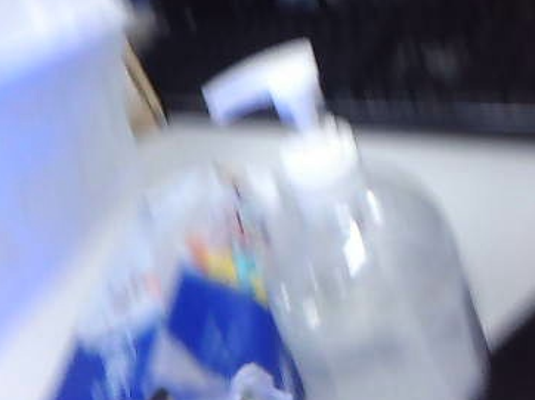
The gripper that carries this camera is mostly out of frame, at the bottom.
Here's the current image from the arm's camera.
1. Give me the fingertip distance to the dark keyboard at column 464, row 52. [cm] Round it. Leave out the unit.
39
